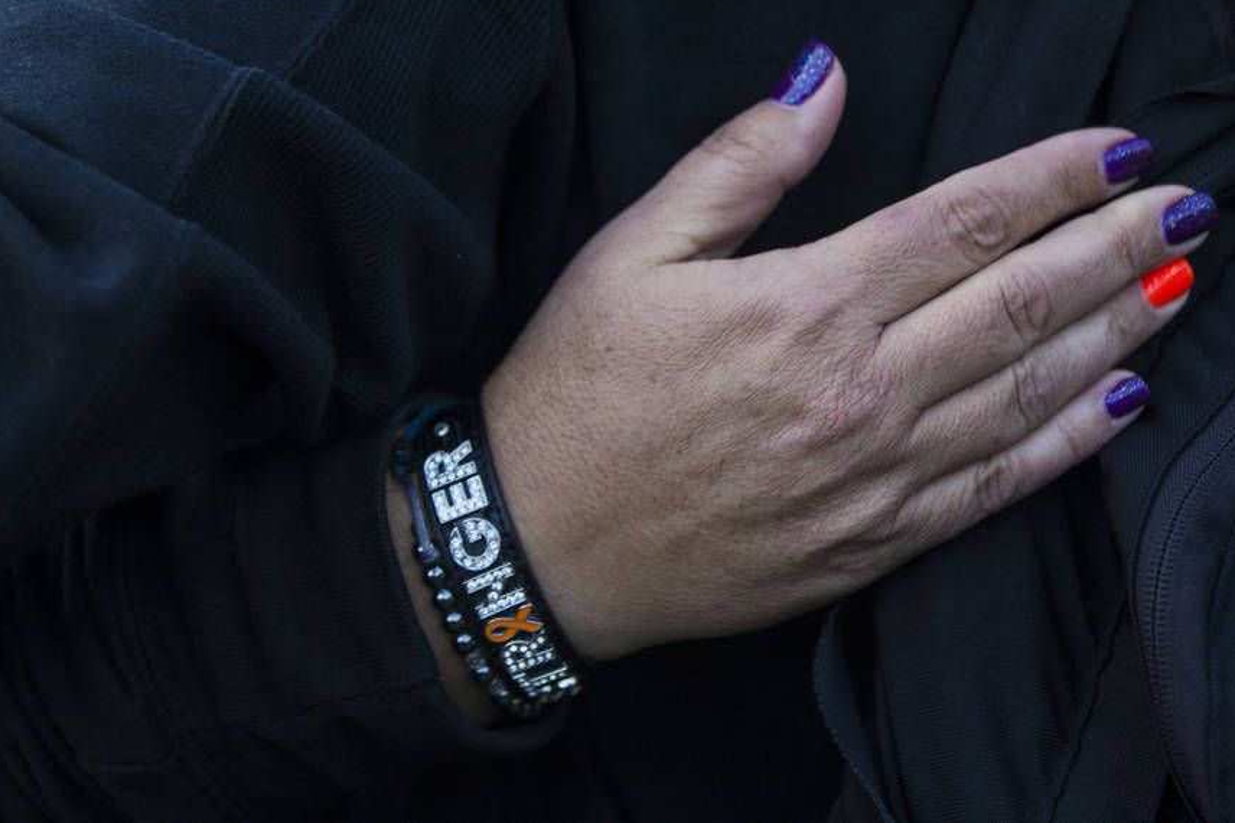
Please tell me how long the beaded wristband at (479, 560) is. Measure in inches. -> 2.8 in
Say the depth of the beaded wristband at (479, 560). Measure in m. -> 0.445 m
